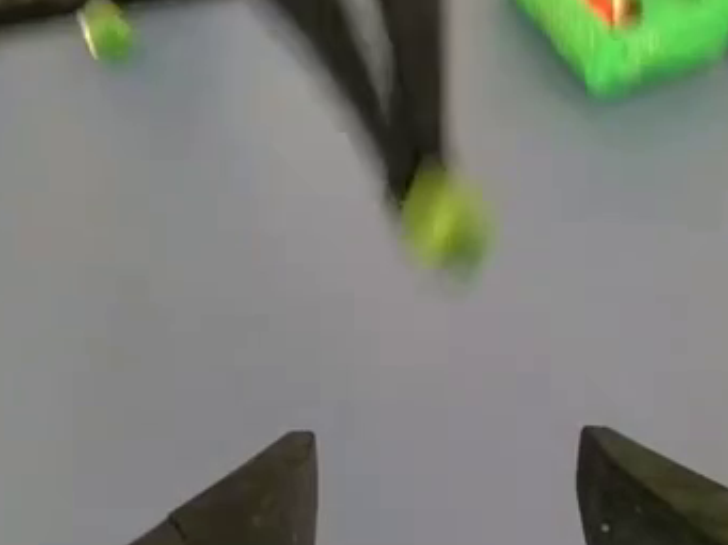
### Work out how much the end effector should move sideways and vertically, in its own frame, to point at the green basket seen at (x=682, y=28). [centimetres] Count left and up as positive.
-16.3, 8.6

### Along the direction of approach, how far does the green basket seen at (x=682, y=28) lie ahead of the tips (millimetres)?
342

